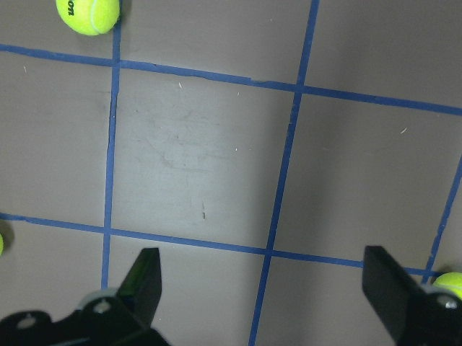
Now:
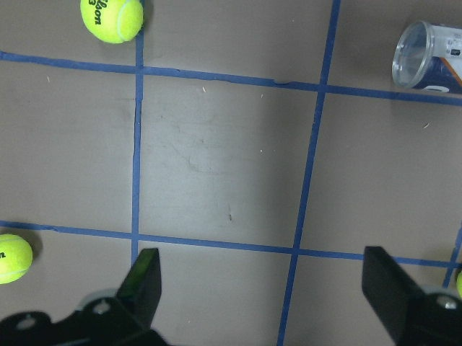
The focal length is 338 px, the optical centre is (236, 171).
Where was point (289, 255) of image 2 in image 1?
[262, 256]
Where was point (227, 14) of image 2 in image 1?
[205, 11]
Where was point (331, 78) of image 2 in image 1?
[308, 79]
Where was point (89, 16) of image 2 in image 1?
[63, 6]
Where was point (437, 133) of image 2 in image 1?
[414, 139]
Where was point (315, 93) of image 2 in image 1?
[292, 93]
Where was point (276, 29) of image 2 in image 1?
[253, 27]
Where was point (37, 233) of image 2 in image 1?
[9, 224]
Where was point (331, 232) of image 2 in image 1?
[305, 235]
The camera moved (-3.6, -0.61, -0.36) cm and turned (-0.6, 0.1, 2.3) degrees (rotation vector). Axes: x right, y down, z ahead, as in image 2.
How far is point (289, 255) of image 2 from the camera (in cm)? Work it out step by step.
Match in image 1: (262, 256)
Lens distortion: small
Without the rotation = (262, 256) rotated by (0.6, -0.1, -2.3) degrees = (265, 251)
Shift in x = 265 - 289 = -24 px
Pixels from centre = 265 - 236 = 29 px
Depth = (focal length * move right - pixels from centre * move ahead) / shift = (338 * (-3.6) - 29 * (-0.36)) / (-24) = (-1216.8 - (-10.44)) / (-24) = -1206.36 / (-24) = 50.3 cm
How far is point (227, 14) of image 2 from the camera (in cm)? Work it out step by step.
Match in image 1: (205, 11)
Lens distortion: small
Without the rotation = (205, 11) rotated by (0.6, -0.1, -2.3) degrees = (198, 8)
Shift in x = 198 - 227 = -29 px
Pixels from centre = 198 - 236 = -38 px
Depth = (focal length * move right - pixels from centre * move ahead) / shift = (338 * (-3.6) - (-38) * (-0.36)) / (-29) = (-1216.8 - 13.68) / (-29) = -1230.48 / (-29) = 42.4 cm
